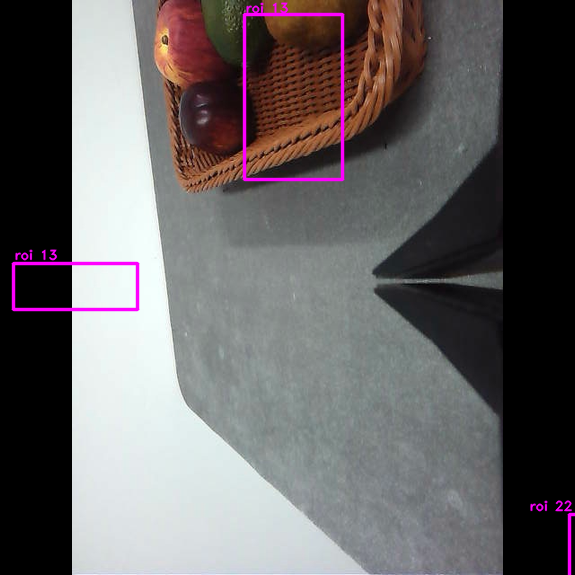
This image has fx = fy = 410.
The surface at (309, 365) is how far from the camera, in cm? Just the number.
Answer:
37.0
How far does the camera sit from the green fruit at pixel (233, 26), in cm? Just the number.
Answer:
30.4
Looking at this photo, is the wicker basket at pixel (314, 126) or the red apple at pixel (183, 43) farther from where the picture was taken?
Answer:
red apple
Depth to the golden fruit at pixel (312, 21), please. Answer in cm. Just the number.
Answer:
24.1
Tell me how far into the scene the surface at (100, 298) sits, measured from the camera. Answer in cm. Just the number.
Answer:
66.0
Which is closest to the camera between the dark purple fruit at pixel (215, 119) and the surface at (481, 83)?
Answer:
surface at (481, 83)
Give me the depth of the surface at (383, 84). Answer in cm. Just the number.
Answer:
18.9
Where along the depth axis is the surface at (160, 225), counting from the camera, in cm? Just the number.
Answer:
70.3
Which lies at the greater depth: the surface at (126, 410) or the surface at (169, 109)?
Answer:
surface at (126, 410)
